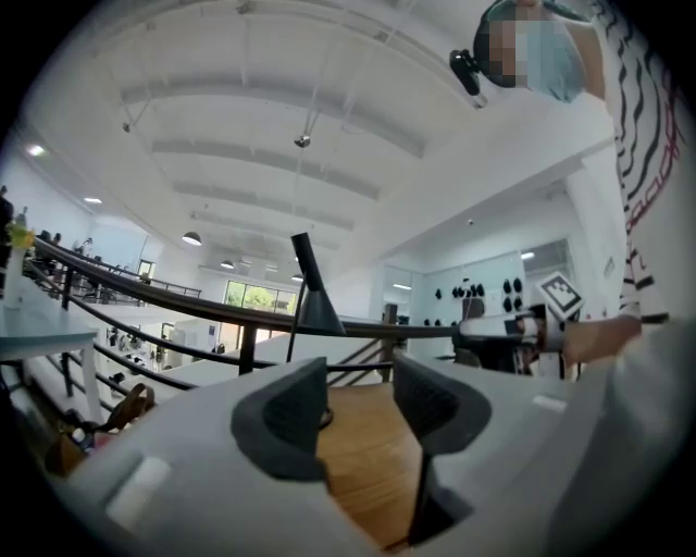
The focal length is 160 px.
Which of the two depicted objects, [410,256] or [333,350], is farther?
[410,256]

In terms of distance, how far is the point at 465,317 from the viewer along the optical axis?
1361mm

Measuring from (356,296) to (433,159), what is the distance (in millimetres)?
3549

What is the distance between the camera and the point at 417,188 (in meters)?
2.494

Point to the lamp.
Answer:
[309, 298]

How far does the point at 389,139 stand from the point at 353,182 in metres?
1.464

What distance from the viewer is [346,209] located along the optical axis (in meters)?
4.407

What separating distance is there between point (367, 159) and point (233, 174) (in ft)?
10.591

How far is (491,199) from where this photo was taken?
1.319m

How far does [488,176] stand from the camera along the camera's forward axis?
1.284 meters

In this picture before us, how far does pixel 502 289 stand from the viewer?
2.475 metres

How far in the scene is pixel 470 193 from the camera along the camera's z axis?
1508 mm

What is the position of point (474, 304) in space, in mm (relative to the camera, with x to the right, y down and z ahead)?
(1125, 265, 1326)

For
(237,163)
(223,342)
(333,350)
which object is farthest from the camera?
(223,342)

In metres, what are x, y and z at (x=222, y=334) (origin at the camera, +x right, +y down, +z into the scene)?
(-6.271, 2.791, 6.294)

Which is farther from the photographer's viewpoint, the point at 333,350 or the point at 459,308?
the point at 459,308

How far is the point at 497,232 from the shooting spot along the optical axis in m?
2.650

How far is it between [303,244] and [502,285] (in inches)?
142.44
